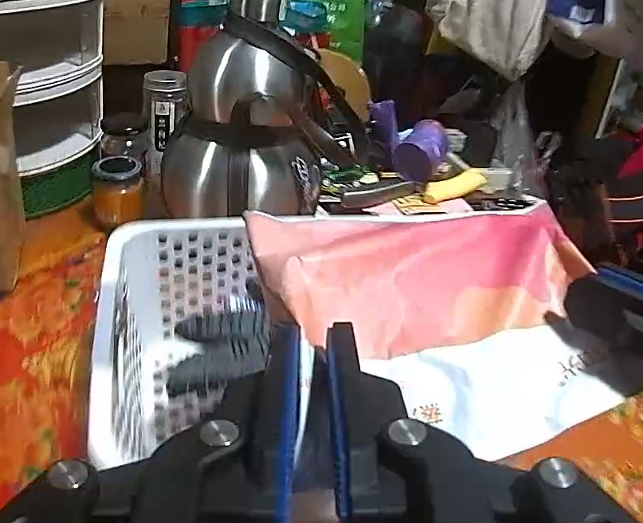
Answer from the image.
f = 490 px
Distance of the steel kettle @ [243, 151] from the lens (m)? around 0.435 metres
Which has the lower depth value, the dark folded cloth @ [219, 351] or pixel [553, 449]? the dark folded cloth @ [219, 351]
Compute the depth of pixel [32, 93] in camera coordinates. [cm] around 43.8 centimetres
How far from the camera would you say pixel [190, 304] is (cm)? around 39.0 centimetres
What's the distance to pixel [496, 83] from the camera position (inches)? around 36.5 inches
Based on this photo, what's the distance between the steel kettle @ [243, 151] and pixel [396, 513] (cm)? around 39.9 centimetres
